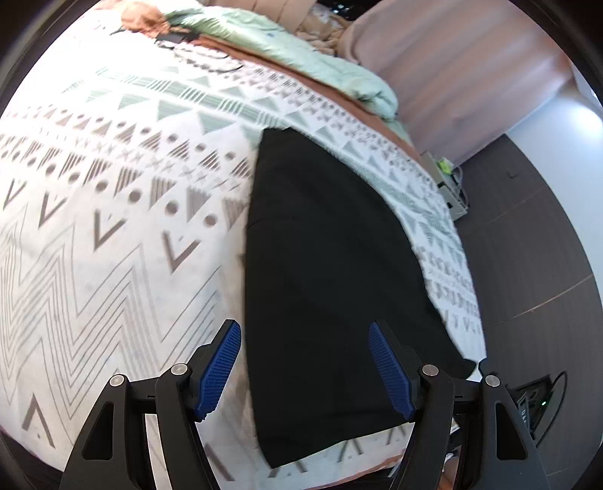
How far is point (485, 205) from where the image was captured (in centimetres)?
133.1

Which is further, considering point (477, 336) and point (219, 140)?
point (477, 336)

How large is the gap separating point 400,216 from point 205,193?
435mm

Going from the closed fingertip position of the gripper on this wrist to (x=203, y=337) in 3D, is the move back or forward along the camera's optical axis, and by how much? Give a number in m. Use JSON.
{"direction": "forward", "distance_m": 0.044}

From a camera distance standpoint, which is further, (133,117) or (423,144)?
(423,144)

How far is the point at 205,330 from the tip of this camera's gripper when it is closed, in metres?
0.10

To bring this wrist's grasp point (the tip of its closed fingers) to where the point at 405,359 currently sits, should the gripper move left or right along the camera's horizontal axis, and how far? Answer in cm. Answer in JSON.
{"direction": "right", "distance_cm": 3.9}

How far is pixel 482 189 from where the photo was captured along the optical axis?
1.37 m

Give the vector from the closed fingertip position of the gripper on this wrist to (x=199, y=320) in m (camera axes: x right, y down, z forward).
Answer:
(-0.088, 0.014, 0.049)

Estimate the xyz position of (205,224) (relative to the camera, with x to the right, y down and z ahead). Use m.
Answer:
(-0.101, -0.039, 0.223)

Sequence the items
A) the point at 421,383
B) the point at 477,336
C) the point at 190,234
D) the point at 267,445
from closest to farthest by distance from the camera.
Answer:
the point at 421,383, the point at 267,445, the point at 190,234, the point at 477,336

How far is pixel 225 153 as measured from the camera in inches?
11.30

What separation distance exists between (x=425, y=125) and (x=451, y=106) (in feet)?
0.89

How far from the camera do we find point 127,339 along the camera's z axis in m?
0.14

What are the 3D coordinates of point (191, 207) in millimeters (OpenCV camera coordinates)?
(-119, -58, 222)

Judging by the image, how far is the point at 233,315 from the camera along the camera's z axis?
199mm

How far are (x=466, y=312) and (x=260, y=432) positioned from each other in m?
0.62

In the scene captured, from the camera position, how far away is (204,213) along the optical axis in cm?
22.8

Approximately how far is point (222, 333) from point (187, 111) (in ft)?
1.22

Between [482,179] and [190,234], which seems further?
[482,179]

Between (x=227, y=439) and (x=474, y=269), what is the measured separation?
172.0cm

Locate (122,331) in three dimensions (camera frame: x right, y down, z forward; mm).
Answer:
(-141, 54, 135)

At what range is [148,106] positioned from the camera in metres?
0.25

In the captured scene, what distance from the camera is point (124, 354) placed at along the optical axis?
128 millimetres

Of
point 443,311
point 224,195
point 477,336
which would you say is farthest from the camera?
point 477,336

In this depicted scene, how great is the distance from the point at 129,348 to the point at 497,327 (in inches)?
64.99

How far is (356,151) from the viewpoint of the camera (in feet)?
1.77
